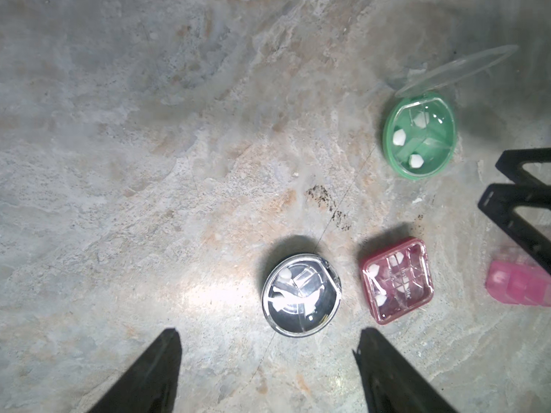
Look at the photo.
Prompt: Compared to the dark pink pillbox seen at <397, 281>, does the light pink pillbox seen at <521, 287> lie to the left or the right in this wrist-camera image?
Response: Right

Prompt: Would the gripper's fingertips pass the dark pink pillbox seen at <397, 281> on a forward move of 300 millimeters?
Response: Yes

